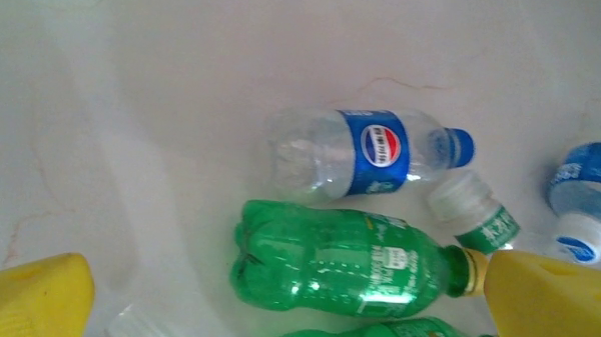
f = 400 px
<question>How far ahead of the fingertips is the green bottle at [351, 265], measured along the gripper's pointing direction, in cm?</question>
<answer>8.7 centimetres along the approach axis.</answer>
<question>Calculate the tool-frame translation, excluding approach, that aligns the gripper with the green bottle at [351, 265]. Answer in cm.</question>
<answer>Move 3.5 centimetres to the right and 8.5 centimetres down.</answer>
